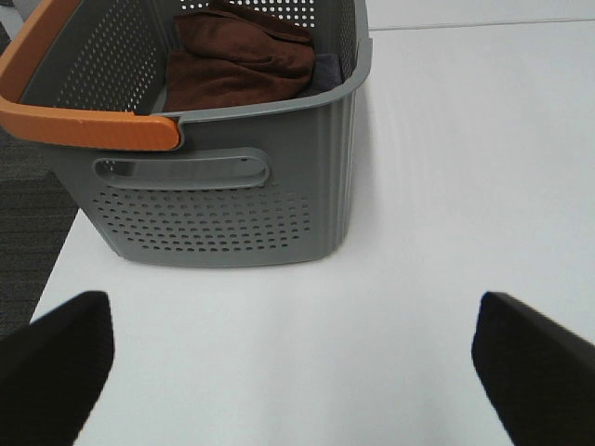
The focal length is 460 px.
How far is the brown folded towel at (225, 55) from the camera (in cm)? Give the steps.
True span ≈ 18.7 cm
Edge pixels: (168, 55), (315, 55)
Apparent span = 315 − 168 = 147 px
Distance from the camera = focal length × true span ÷ apparent span = 460 × 18.7 ÷ 147 = 58.5 cm
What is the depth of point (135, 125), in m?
0.271
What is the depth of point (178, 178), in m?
0.323
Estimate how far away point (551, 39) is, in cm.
62.1
